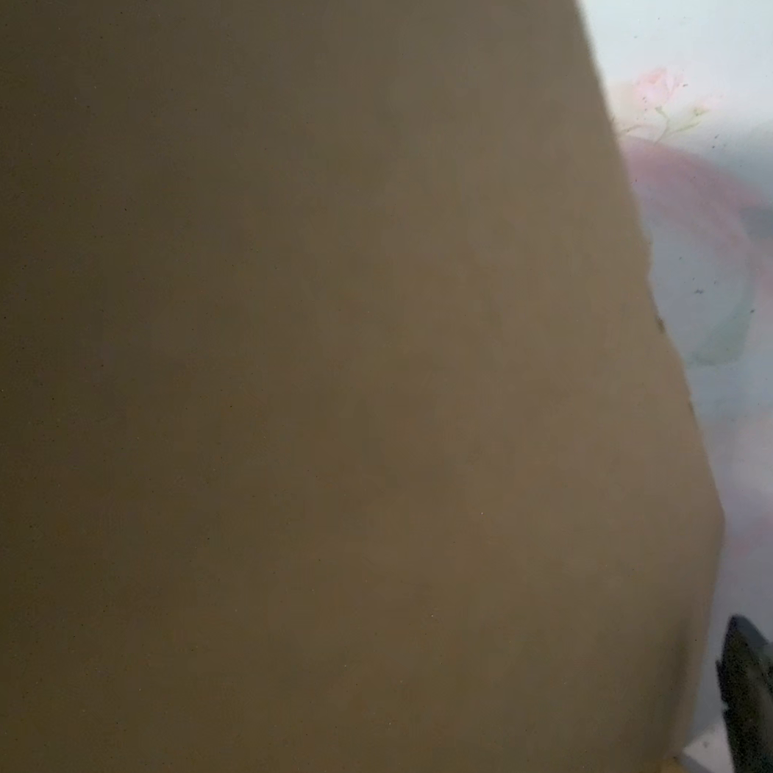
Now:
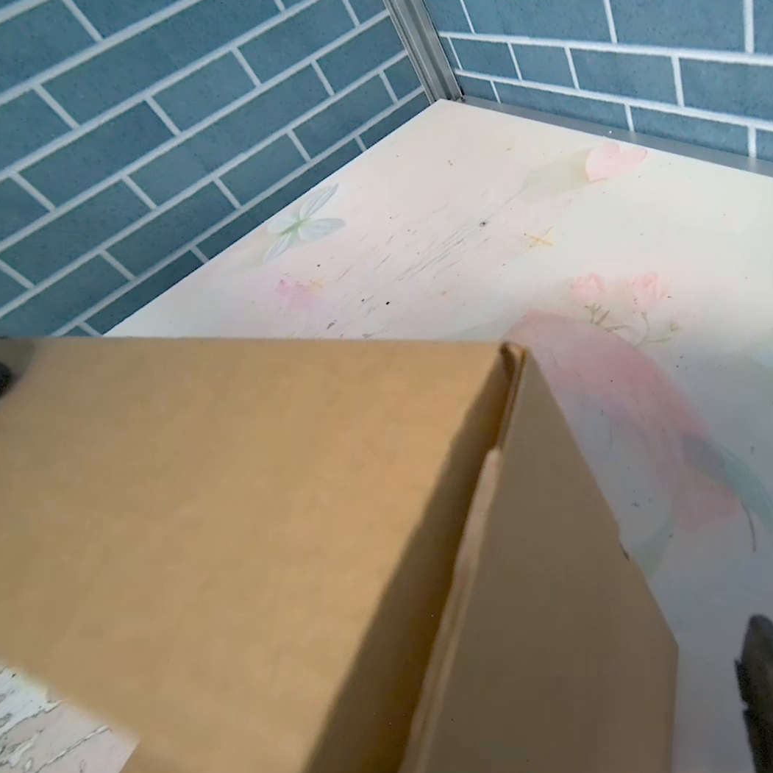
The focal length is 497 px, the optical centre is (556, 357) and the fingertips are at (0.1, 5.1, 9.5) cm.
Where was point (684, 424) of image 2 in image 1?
[737, 199]
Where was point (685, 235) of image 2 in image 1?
[687, 25]
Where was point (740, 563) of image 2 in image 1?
out of view
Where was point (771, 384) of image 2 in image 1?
out of view
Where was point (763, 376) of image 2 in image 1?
out of view
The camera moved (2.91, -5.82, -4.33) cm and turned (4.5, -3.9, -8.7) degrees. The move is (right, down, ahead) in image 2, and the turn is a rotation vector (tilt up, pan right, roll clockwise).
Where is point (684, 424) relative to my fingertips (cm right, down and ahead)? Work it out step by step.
In image 1: (737, 199)
Lens distortion: small, but non-square pixels can throw off triangulation
Depth by eye: about 23.1 cm
Right of the camera: about 5.9 cm
Down from the camera: about 2.9 cm
Offset = (right, down, depth) - fingertips = (5.9, 2.9, 23.1) - (0.1, 5.1, 9.5) = (5.8, -2.2, 13.6) cm
Would the fingertips close on that exact spot? no
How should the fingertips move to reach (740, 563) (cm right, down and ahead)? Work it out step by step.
In image 1: out of view, so can't triangulate
Depth by eye: about 18.7 cm
Right of the camera: about 6.9 cm
Down from the camera: about 7.2 cm
Offset = (right, down, depth) - fingertips = (6.9, 7.2, 18.7) - (0.1, 5.1, 9.5) = (6.8, 2.1, 9.2) cm
Would the fingertips close on that exact spot? no
